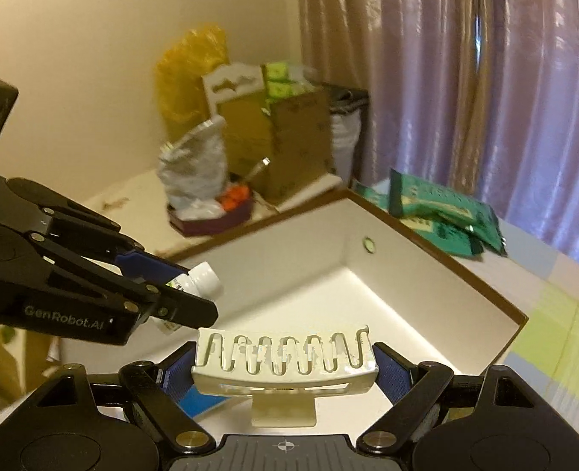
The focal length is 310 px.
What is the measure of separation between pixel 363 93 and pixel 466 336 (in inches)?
56.98

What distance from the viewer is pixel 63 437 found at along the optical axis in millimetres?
41

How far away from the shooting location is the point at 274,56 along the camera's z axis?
1684mm

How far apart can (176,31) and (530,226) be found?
1893 millimetres

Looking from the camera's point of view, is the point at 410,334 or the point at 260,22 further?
the point at 260,22

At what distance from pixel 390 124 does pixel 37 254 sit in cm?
161.6

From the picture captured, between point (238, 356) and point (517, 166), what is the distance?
1473 millimetres

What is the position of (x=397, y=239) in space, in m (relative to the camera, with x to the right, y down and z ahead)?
(0.113, 0.003, 0.322)

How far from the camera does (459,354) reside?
0.278m

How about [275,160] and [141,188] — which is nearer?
[275,160]

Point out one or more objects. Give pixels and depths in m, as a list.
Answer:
- bottle (197,280): 0.175 m

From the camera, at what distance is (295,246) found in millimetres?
367

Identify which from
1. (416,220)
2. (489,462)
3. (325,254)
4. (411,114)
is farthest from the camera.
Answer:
(411,114)

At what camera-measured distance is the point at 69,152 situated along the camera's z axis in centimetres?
121.3

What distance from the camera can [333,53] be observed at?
159.7cm

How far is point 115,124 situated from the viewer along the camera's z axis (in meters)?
1.310

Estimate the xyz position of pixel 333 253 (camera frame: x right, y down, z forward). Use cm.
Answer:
(5.7, 2.3, 40.9)

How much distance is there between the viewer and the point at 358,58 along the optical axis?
4.883 feet
